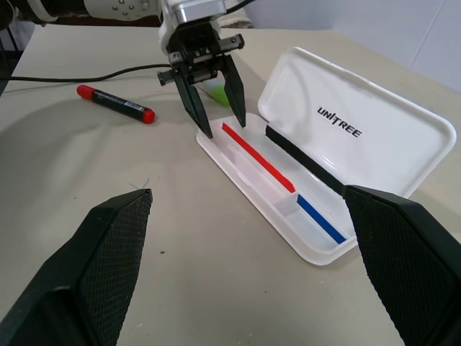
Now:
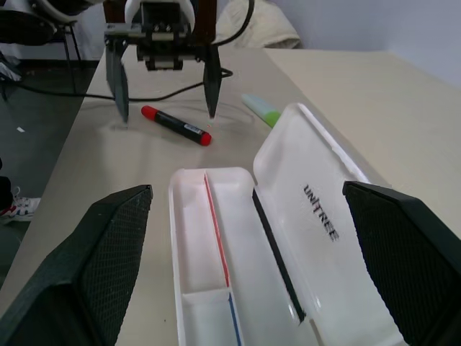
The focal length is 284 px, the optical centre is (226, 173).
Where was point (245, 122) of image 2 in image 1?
hidden
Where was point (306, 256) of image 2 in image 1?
[332, 158]
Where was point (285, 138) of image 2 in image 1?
[289, 79]
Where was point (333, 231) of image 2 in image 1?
[356, 131]
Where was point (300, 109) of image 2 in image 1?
[299, 52]
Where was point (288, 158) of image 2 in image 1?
[297, 93]
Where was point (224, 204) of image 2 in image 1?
[248, 143]
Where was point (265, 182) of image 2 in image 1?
[277, 119]
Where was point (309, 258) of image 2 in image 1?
[335, 158]
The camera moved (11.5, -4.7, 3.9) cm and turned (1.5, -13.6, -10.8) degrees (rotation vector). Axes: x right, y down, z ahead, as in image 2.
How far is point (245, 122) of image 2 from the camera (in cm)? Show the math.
In image 1: hidden, so can't triangulate
Estimated depth ≈ 43.0 cm
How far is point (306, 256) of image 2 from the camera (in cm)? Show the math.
In image 1: (332, 158)
Lens distortion: small
Without the rotation = (332, 158) rotated by (-1.5, 13.6, 10.8) degrees = (418, 194)
Shift in x = 418 - 306 = 112 px
Pixels from centre = 418 - 226 = 192 px
Depth = (focal length * move right - pixels from centre * move ahead) / shift = (284 * 11.5 - 192 * 3.9) / 112 = (3266 - 748.8) / 112 = 2517.2 / 112 = 22.5 cm
